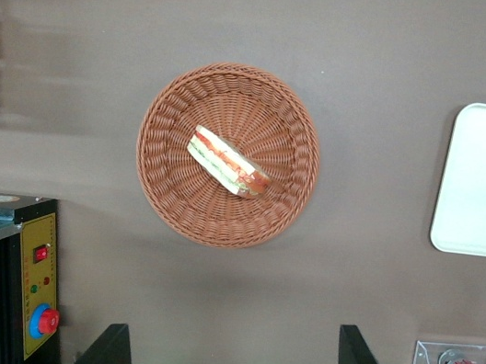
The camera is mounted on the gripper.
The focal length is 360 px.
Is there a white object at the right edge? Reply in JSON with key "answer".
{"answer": "yes"}

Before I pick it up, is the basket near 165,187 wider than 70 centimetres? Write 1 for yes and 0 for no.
0

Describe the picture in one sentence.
A round brown woven basket holding what looks like a wrapped sandwich sits on a grey surface, with a white tray partly visible at the right and a black and yellow device with a red and blue button at the left.

